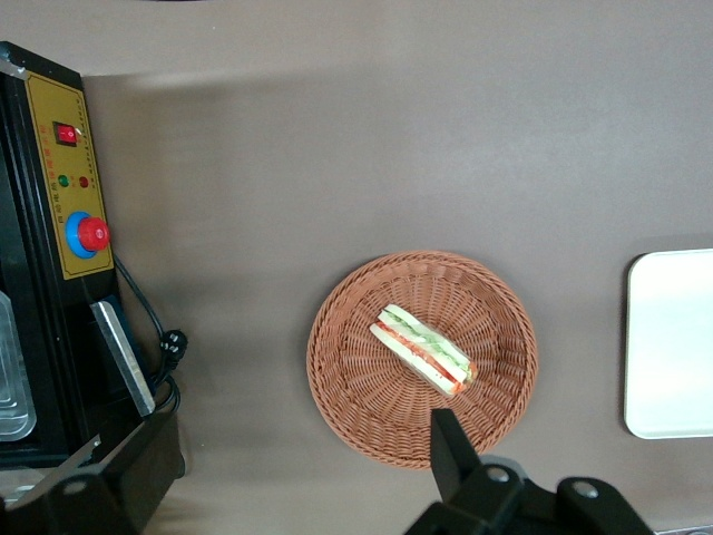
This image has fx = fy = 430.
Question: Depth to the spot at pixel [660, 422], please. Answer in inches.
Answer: 23.7

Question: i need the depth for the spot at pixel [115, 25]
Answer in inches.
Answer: 21.5

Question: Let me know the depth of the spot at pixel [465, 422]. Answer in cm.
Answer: 59.1

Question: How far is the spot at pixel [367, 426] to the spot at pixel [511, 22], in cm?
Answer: 55.0

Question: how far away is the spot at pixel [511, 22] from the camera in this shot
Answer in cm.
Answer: 52.8

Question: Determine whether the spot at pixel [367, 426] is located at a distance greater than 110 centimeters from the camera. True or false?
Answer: False.

